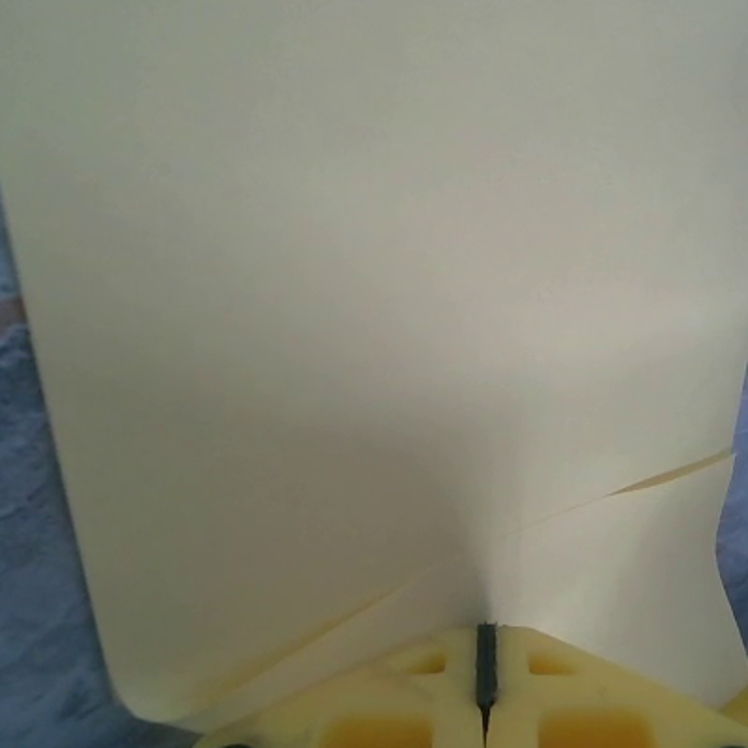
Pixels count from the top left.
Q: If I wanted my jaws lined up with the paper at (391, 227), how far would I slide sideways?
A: left: 9 mm
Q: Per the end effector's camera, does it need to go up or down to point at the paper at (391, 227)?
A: up
